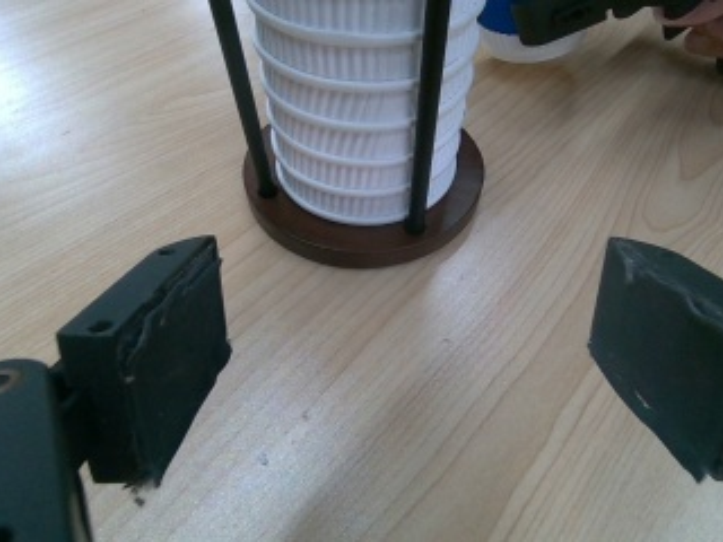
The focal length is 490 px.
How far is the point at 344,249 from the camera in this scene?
0.627 ft

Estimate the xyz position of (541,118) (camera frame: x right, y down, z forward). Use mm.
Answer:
(97, -82, 260)

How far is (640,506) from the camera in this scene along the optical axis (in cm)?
14.2

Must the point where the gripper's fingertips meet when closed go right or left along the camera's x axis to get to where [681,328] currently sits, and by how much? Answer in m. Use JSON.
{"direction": "right", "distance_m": 0.038}

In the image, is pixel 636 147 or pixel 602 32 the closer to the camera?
pixel 636 147

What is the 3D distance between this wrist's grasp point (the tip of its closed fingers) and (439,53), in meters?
0.068

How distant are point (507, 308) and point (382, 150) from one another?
0.249 ft

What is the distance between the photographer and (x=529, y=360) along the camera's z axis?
0.566ft

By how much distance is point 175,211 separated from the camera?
0.220 m

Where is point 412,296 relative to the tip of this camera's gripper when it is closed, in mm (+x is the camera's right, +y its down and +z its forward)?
(6, 8, 79)

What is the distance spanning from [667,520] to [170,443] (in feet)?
0.465

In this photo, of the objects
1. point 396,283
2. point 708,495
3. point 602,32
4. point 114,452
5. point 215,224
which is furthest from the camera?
point 602,32

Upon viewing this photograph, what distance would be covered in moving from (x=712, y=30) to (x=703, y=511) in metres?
0.233

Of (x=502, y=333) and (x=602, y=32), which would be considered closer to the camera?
(x=502, y=333)

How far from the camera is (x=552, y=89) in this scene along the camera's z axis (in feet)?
0.907

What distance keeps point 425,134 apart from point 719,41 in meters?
0.206

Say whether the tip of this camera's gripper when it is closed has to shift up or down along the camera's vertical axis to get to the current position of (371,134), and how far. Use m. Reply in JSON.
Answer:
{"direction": "up", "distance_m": 0.047}

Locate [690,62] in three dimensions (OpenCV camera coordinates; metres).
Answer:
(0.205, -0.130, 0.295)

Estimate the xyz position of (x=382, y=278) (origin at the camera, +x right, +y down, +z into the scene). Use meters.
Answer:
(0.009, 0.003, 0.195)

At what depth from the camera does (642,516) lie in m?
0.141

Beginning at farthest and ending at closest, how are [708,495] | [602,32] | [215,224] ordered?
[602,32], [215,224], [708,495]

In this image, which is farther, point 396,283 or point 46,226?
point 46,226

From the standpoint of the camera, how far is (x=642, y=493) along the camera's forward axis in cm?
14.5

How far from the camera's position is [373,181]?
17.9cm

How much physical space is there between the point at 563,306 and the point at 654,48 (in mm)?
225

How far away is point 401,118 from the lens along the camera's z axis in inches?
6.27

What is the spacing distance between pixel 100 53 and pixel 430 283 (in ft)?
0.841
